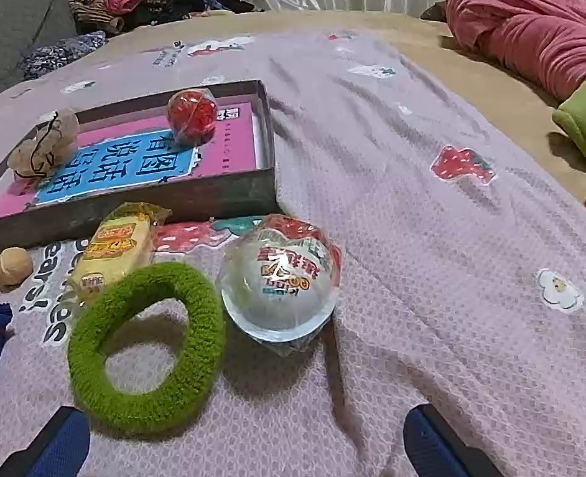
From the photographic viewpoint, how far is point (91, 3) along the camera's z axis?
4.536ft

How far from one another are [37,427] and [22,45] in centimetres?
142.6

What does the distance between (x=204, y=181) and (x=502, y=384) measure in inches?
8.77

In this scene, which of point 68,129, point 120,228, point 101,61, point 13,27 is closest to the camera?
point 120,228

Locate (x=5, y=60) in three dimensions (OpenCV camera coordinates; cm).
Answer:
(-90.1, -64.3, 89.7)

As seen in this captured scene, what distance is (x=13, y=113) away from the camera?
57.1cm

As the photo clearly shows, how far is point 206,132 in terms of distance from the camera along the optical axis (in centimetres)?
37.0

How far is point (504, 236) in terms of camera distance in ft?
0.774

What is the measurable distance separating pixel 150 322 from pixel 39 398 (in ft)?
0.241

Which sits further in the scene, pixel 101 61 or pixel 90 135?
pixel 101 61

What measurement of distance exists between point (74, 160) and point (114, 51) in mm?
869

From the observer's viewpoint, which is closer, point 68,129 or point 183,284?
point 183,284

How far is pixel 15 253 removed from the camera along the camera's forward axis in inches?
9.15

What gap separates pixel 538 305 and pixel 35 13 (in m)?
1.698

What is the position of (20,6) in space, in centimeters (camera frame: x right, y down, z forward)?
(-95.1, -93.3, 96.1)

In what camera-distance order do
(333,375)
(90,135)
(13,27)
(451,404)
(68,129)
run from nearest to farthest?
1. (451,404)
2. (333,375)
3. (68,129)
4. (90,135)
5. (13,27)

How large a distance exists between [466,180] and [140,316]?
263 millimetres

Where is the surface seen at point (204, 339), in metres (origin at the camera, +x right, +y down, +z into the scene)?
(-0.034, 0.039, 0.141)

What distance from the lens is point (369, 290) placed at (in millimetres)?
201

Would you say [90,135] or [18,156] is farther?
[90,135]

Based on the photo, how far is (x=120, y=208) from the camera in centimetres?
24.5

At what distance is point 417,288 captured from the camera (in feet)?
0.653

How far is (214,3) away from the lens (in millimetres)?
1768
